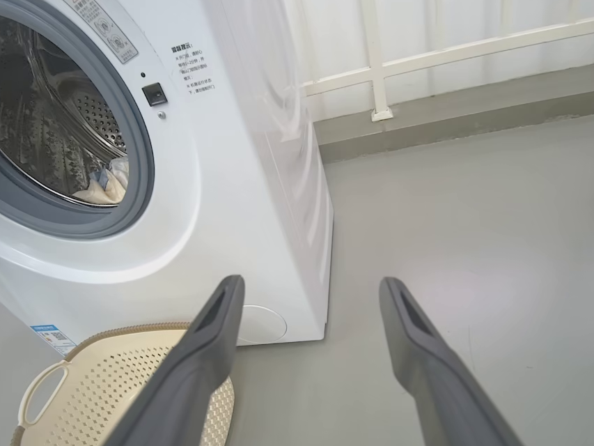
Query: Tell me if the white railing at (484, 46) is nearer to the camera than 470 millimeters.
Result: no
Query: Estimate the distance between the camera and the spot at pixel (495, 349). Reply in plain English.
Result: The spot at pixel (495, 349) has a depth from the camera of 479 millimeters.
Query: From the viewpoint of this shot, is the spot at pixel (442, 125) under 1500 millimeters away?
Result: yes
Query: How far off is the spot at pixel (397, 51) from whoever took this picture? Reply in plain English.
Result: The z-distance from the camera to the spot at pixel (397, 51) is 1094 millimeters.
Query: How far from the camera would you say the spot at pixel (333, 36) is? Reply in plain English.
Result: The spot at pixel (333, 36) is at a depth of 1074 millimeters.
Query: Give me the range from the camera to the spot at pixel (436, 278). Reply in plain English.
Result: The picture puts the spot at pixel (436, 278) at a depth of 626 millimeters.
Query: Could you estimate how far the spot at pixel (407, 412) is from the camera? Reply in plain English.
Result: Seen from the camera, the spot at pixel (407, 412) lies at a depth of 443 millimeters.
